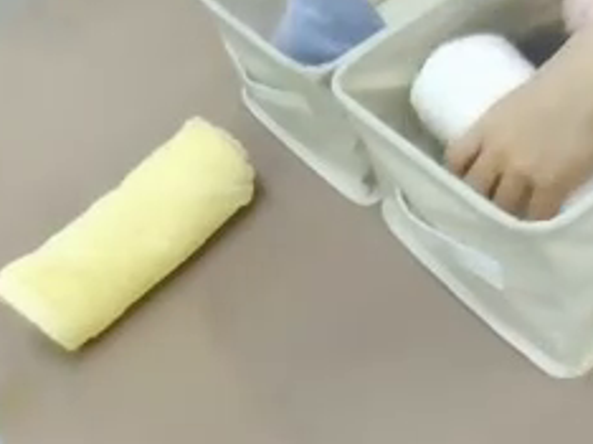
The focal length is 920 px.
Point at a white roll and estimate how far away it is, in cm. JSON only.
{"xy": [470, 72], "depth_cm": 58.3}
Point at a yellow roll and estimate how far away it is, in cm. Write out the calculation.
Location: (92, 272)
Edge pixels: (30, 318), (242, 149)
Size in the image = sqrt((242 - 30)^2 + (318 - 149)^2) = 271 px
Real size: about 21.5 cm
Distance from the camera = focal length * real size / size in the image = 920 * 21.5 / 271 = 73.0 cm
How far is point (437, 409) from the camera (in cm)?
59.7
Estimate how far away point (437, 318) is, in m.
0.64
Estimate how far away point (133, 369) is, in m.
0.71
